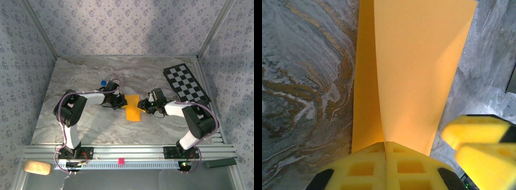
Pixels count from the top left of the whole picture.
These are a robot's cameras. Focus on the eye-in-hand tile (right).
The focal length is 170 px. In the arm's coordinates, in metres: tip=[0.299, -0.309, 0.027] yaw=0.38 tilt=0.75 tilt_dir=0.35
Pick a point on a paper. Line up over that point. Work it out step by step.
Paper: pixel (414, 62)
Where the gripper would land: (371, 140)
Gap right in the image ≈ 0.035 m
Gap up in the image ≈ 0.041 m
Image right, in the arm's axes = (cos(yaw), sin(yaw)) = (cos(0.38), sin(0.38)) = (0.929, 0.371)
Image up, in the arm's axes = (-sin(yaw), cos(yaw)) = (-0.371, 0.929)
Move = gap right × image right + gap up × image up = 0.035 × (0.929, 0.371) + 0.041 × (-0.371, 0.929) = (0.017, 0.051) m
Target = tip + move = (0.299, -0.309) + (0.017, 0.051) = (0.316, -0.258) m
Length of the move = √(0.017² + 0.051²) = 0.054 m
Lined up before the move (within 0.02 m)? 0.054 ≥ 0.02, so no
